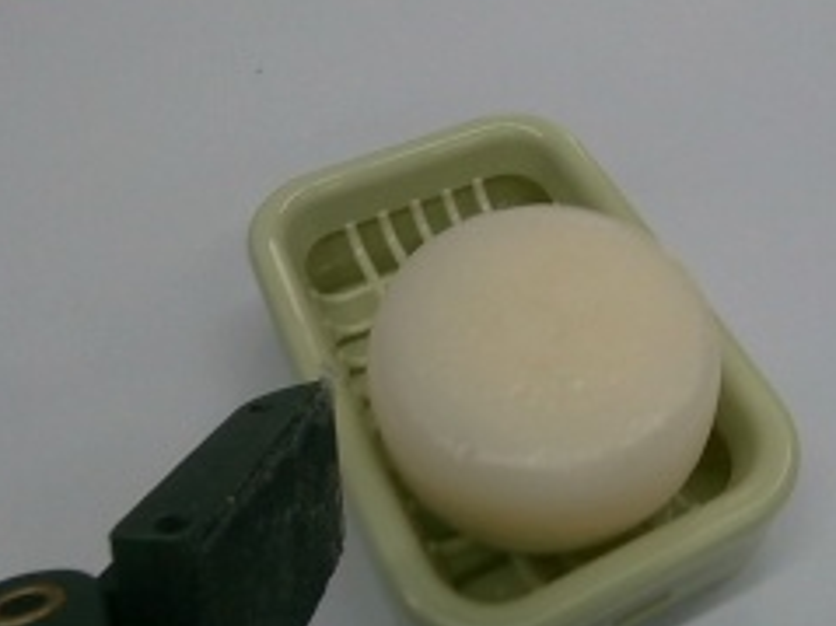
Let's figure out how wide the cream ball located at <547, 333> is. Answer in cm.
6.5 centimetres
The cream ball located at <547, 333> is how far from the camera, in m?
0.139 metres
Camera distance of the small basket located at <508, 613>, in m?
0.129 metres
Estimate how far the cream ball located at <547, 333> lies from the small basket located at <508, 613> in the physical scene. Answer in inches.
2.0 inches
